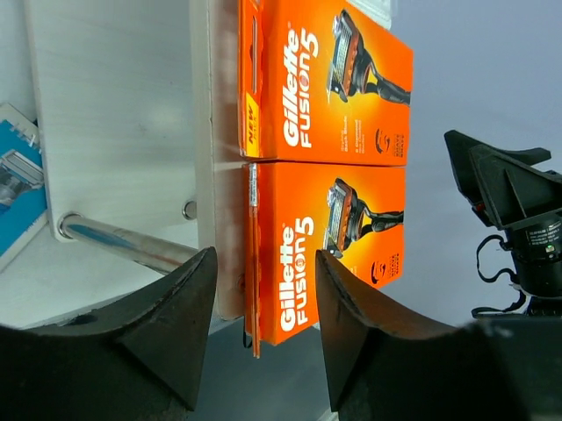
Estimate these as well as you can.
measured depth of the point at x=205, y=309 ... 13 cm
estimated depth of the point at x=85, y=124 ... 39 cm
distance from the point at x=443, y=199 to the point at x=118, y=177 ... 66 cm
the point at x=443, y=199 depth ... 76 cm
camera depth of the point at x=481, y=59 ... 68 cm
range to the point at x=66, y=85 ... 37 cm
